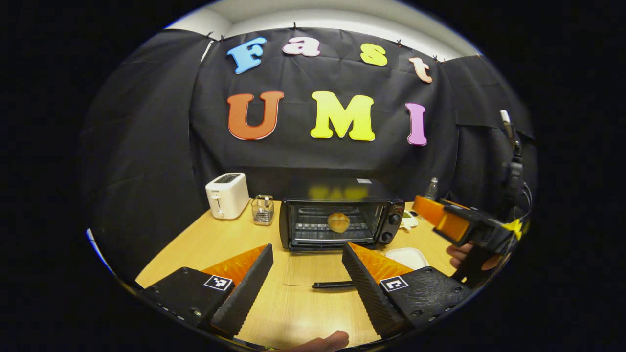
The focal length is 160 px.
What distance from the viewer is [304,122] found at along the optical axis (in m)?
0.715

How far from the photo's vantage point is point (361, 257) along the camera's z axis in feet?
0.359

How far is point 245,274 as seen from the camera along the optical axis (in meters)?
0.081

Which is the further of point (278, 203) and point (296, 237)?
point (278, 203)

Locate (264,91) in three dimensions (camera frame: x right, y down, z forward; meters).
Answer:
(-0.238, -0.510, 0.659)

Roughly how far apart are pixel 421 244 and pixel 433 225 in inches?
6.79

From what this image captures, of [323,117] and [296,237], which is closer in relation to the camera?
[296,237]

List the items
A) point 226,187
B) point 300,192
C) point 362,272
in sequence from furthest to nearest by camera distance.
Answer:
point 226,187 → point 300,192 → point 362,272

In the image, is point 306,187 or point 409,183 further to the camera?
point 409,183

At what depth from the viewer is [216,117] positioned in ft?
2.162

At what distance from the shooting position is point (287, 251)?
0.405m

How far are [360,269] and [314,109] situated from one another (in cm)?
77.1

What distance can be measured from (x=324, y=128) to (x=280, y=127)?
0.215 m

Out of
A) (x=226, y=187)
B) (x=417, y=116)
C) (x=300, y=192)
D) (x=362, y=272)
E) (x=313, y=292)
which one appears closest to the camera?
(x=362, y=272)

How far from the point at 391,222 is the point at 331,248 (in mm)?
188

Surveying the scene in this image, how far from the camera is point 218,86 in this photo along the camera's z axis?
0.608 meters

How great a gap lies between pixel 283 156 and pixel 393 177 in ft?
1.986

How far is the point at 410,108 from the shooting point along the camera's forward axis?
689 millimetres

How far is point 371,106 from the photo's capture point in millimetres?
718

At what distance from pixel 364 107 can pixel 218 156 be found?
0.822 meters

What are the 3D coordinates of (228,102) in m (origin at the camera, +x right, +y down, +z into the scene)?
(-0.436, -0.461, 0.648)

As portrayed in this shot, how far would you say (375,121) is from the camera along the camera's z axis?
0.736 m

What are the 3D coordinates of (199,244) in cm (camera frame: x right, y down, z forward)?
(-35.6, 23.5, 36.0)
